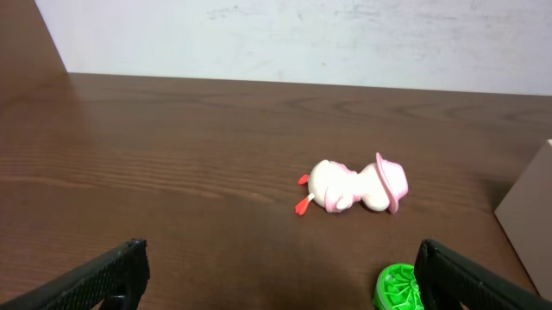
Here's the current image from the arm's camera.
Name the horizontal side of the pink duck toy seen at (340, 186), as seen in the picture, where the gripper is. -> left
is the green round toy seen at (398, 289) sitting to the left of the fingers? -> No.
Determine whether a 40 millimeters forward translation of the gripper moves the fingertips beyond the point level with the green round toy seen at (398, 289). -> No.
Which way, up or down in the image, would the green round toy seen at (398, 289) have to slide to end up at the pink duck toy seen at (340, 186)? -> up
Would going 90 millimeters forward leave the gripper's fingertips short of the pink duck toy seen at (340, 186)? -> Yes.
